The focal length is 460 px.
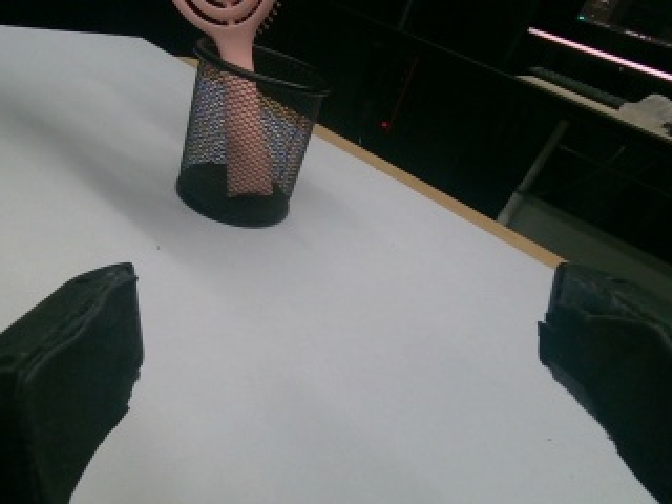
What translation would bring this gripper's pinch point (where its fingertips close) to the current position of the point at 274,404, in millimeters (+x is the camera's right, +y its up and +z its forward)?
(-27, -59, 81)

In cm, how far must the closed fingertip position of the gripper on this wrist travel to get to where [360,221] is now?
25.9

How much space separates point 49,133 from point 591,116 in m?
1.061

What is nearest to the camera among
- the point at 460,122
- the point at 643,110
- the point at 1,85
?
the point at 1,85

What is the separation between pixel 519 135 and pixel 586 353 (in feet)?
5.430

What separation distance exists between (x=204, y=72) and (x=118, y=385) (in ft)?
0.754

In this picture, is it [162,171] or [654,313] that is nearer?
[654,313]

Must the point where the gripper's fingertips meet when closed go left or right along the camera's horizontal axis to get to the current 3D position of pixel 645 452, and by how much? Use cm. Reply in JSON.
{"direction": "right", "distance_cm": 4.7}

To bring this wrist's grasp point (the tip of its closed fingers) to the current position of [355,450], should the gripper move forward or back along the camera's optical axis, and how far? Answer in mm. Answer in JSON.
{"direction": "forward", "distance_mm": 77}

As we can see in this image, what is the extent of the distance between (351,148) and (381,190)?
5.94 inches

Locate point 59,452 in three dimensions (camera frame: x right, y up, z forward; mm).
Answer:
(-38, -27, 59)

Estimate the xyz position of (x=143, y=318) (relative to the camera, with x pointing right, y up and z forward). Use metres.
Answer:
(-0.090, -0.031, 0.208)

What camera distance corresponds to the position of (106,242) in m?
0.242

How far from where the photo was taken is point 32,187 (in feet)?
0.851

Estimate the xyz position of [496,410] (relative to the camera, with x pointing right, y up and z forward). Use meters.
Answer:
(0.082, -0.081, 0.240)

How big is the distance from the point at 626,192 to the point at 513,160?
35.7 centimetres

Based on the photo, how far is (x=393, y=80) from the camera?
1.708 m

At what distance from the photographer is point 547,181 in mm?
1618

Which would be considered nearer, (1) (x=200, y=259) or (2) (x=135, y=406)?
(2) (x=135, y=406)

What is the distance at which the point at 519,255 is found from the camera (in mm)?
422

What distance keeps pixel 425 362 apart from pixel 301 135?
155 millimetres

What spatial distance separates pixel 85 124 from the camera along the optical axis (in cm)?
34.8

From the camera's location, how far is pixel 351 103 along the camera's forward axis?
68.64 inches

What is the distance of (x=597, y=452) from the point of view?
0.239 m

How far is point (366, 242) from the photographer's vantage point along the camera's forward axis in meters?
0.343

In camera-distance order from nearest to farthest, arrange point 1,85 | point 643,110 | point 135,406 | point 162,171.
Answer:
1. point 135,406
2. point 162,171
3. point 1,85
4. point 643,110

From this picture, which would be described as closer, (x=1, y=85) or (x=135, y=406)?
(x=135, y=406)
